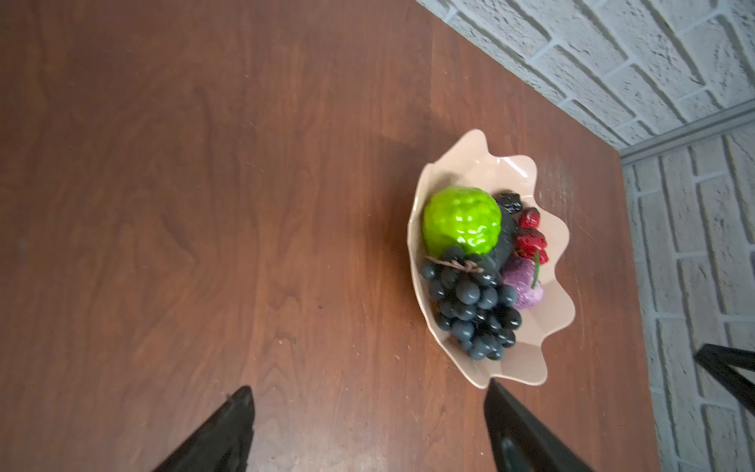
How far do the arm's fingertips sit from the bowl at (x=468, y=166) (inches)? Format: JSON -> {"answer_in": 11}
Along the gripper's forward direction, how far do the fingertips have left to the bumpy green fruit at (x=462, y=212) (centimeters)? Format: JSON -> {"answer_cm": 17}
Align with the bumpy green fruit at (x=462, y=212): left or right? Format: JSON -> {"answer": "right"}
